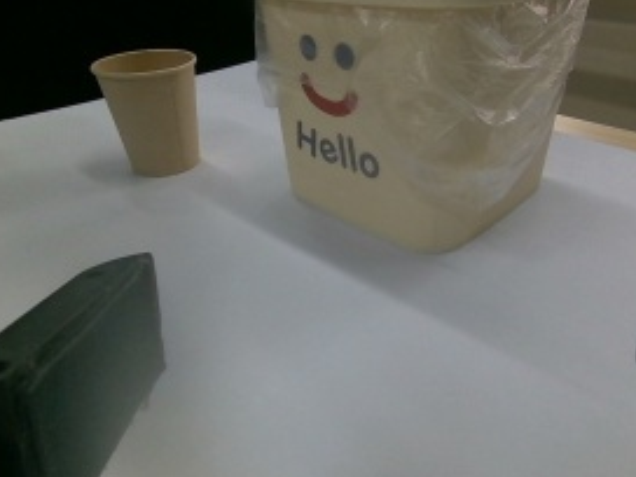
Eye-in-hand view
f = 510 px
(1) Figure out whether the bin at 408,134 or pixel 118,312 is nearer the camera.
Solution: pixel 118,312
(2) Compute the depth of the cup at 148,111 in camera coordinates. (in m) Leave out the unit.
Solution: 0.366
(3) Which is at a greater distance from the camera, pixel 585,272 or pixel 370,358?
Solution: pixel 585,272
